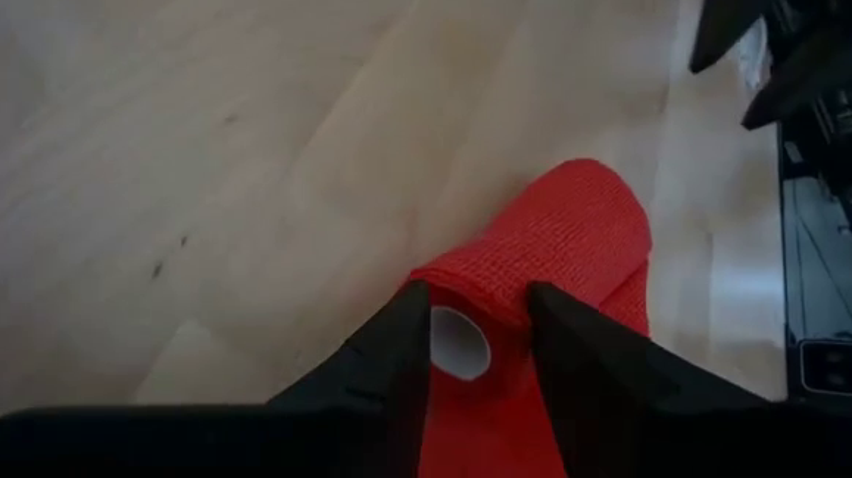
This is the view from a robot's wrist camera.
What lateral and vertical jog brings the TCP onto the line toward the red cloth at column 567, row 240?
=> right by 26 mm; up by 4 mm
